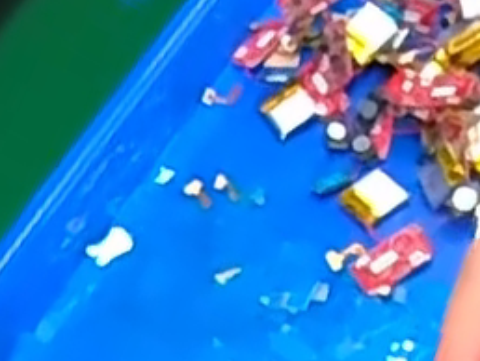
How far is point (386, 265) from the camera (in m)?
0.403
